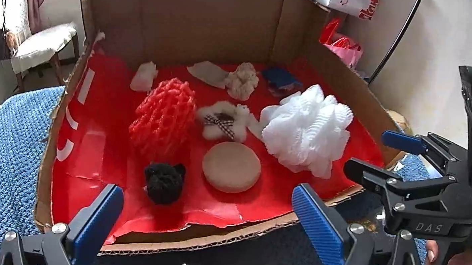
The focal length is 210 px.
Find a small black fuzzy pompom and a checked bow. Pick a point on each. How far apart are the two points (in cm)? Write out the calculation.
Small black fuzzy pompom: at (164, 182), depth ≈ 15.0 cm
Checked bow: at (224, 121), depth ≈ 21.9 cm
Offset across the image ≈ 6.9 cm
Depth offset = 21.9 − 15.0 = 6.9 cm
Straight-line distance = √(offset across the image² + depth offset²) = √(6.9² + 6.9²) = 9.8 cm
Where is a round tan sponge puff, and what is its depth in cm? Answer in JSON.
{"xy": [231, 171], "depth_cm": 18.4}
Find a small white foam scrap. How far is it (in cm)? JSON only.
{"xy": [143, 77], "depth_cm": 26.8}
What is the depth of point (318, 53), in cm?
29.8
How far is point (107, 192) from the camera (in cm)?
9.4
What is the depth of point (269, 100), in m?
0.285
